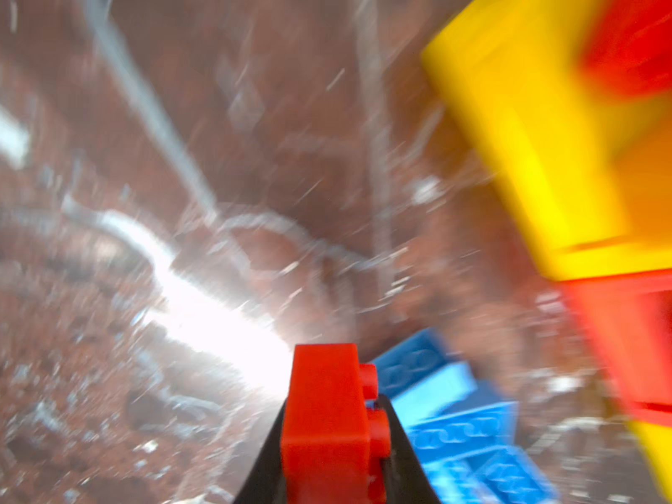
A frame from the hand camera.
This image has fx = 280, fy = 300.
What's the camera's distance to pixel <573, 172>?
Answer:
0.111 meters
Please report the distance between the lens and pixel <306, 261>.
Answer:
0.144 meters
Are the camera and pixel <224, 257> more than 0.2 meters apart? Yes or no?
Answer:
no
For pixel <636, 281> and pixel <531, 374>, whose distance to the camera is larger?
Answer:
pixel <531, 374>
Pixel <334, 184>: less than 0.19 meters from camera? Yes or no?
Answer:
yes
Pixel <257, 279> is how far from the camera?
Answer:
0.142 meters
